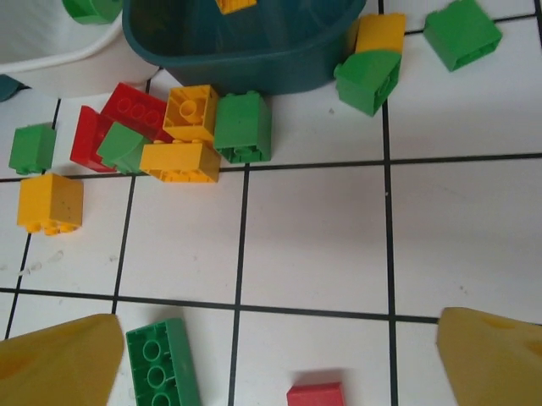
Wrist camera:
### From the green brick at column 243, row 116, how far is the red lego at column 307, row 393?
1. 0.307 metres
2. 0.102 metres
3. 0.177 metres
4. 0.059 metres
3. 0.177 metres

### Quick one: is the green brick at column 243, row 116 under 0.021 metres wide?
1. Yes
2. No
2. No

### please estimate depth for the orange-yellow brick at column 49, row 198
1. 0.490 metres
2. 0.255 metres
2. 0.255 metres

